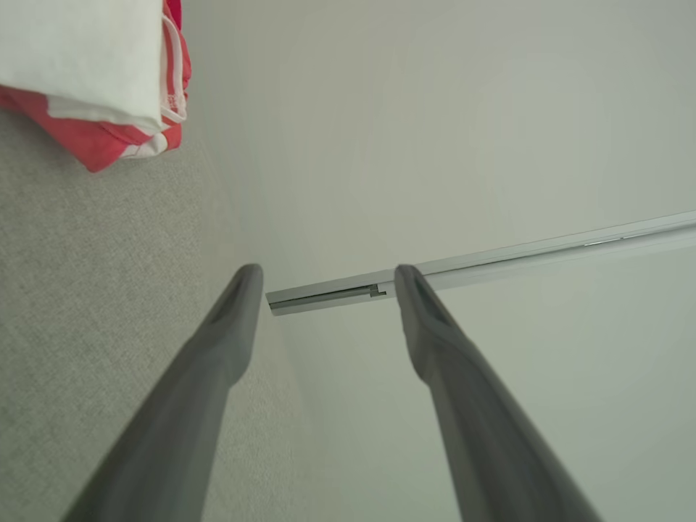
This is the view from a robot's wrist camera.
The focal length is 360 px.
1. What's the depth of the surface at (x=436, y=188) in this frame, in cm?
67.7 cm
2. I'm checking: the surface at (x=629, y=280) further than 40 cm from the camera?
yes
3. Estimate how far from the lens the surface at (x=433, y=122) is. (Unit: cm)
62.8 cm
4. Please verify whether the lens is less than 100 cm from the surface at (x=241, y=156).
yes
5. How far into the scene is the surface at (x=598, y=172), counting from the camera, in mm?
654 mm
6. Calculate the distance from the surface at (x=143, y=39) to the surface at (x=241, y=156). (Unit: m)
0.532 m
